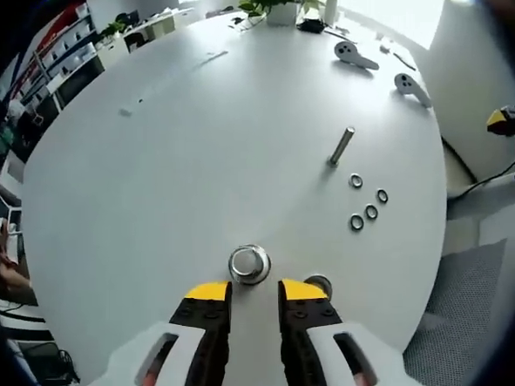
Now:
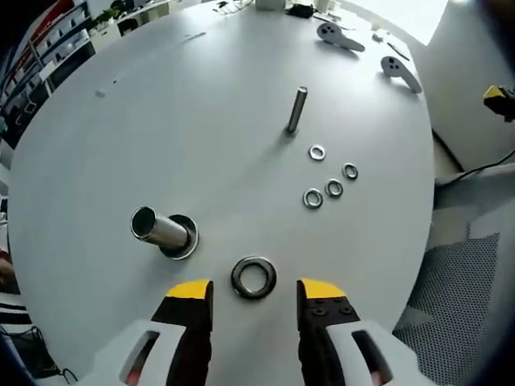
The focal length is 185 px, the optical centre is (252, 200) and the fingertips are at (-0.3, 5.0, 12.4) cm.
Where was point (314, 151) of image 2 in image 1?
[352, 178]
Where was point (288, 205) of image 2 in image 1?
[337, 229]
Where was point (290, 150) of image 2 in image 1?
[333, 179]
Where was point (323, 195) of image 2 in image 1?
[363, 219]
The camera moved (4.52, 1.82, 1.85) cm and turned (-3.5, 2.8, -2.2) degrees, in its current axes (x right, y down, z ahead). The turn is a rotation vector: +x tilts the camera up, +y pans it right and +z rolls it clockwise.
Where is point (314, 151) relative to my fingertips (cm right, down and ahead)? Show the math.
Same point in image 1: (352, 178)
Lens distortion: too large to triangulate
Depth ≈ 18.1 cm
Right of the camera ≈ 6.4 cm
Down from the camera ≈ -5.1 cm
From the fingertips = (right, down, depth) − fingertips = (6.4, -5.1, 18.1) − (-0.3, 5.0, 12.4) = (6.7, -10.1, 5.7) cm
Would the fingertips close on that exact spot? no
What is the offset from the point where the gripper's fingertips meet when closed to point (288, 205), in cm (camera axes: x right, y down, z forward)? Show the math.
Same point in image 1: (337, 229)
Lens distortion: too large to triangulate
Depth ≈ 15.9 cm
Right of the camera = (x − centre x) × depth ÷ focal length = (288 − 252) × 15.9 ÷ 185 = 3.1 cm
Down from the camera = (y − centre y) × depth ÷ focal length = (205 − 200) × 15.9 ÷ 185 = 0.4 cm
From the fingertips = (right, down, depth) − fingertips = (3.1, 0.4, 15.9) − (-0.3, 5.0, 12.4) = (3.4, -4.6, 3.5) cm
Would the fingertips close on that exact spot? no
